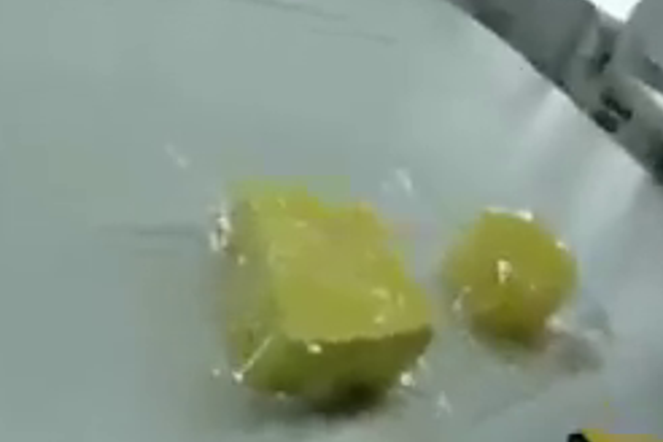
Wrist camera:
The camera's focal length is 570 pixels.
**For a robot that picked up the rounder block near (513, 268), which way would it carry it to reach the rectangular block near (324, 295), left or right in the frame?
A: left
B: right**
A: left

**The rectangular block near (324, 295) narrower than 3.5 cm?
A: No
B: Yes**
A: No

